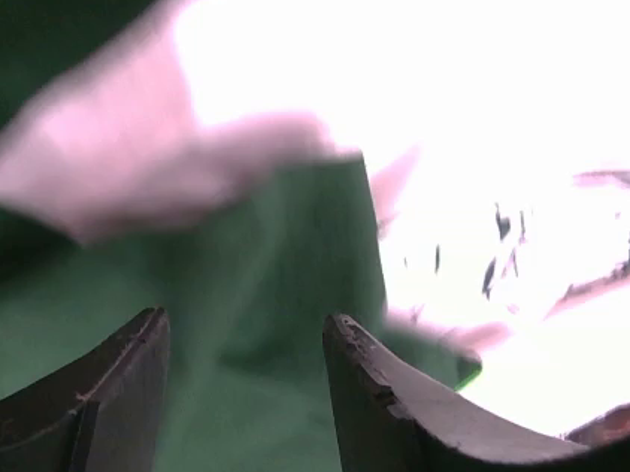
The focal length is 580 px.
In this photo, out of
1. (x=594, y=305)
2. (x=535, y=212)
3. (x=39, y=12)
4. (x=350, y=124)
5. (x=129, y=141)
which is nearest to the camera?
(x=39, y=12)

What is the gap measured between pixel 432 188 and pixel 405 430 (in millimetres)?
130

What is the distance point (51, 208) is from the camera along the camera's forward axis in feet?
0.490

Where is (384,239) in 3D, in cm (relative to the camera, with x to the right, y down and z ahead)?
(2.3, 0.1, 20.0)

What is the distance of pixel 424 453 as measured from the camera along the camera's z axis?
0.226 ft

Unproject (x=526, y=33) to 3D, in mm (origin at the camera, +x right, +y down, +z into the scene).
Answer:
(61, -58, 176)

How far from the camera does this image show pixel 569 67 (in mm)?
190

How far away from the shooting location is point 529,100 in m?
0.191

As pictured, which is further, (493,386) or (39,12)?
(493,386)

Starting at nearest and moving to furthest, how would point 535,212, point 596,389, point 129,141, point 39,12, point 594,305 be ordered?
point 39,12
point 129,141
point 535,212
point 594,305
point 596,389

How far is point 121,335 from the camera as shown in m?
0.117

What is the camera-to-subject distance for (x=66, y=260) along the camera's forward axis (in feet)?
0.480

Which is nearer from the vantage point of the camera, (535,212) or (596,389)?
(535,212)

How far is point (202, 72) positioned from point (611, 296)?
0.690 feet

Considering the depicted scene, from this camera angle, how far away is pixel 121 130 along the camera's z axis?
5.78 inches

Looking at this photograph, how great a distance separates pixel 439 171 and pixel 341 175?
39mm

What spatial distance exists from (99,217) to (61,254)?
15mm

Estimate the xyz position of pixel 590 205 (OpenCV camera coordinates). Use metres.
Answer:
(0.103, -0.011, 0.231)

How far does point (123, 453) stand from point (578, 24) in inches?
6.75

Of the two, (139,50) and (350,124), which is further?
(350,124)

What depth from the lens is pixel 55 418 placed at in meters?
0.073

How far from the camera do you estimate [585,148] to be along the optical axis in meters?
0.213

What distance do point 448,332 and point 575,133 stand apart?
88 millimetres
